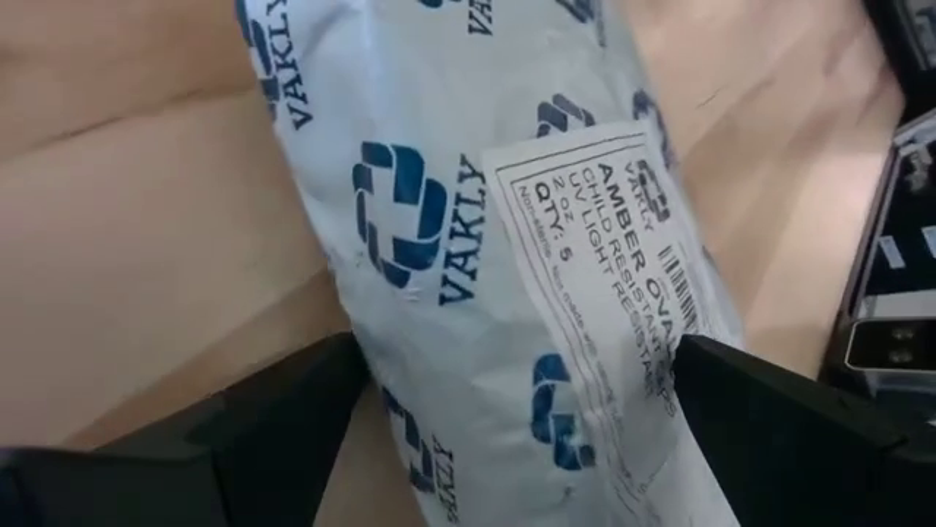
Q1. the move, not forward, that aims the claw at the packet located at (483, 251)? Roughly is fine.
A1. left: 1 cm; up: 3 cm

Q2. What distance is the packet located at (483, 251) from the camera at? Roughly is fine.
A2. 8 cm

